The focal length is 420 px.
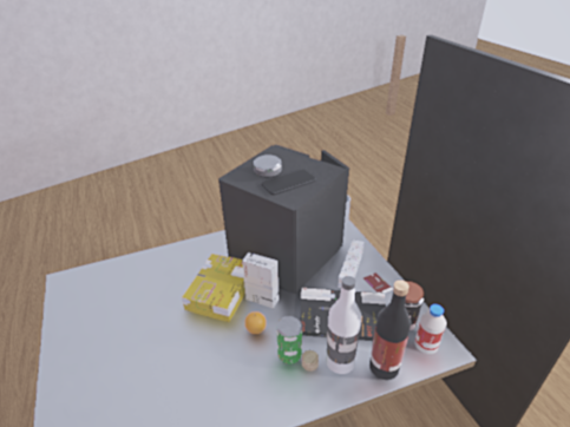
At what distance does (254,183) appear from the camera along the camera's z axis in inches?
49.61

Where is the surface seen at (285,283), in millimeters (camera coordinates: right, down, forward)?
(-1, 223, 1336)

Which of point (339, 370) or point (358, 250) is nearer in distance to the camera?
point (339, 370)

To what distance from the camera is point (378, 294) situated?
1.307 meters

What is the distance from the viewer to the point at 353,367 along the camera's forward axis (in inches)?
43.88

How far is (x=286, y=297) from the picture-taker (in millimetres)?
1319

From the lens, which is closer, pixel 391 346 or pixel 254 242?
pixel 391 346

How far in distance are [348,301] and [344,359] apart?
18.8 centimetres

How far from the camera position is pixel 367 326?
1.208 metres

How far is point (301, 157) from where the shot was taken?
4.542 feet

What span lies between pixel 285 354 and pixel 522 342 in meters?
0.824

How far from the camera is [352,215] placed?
2889 mm

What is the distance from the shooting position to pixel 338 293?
1.311 meters

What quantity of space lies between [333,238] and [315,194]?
267 mm

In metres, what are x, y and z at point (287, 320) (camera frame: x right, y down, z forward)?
(0.005, 0.277, 1.092)

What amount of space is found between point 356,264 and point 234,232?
0.409m

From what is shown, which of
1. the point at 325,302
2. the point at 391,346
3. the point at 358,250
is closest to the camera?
the point at 391,346
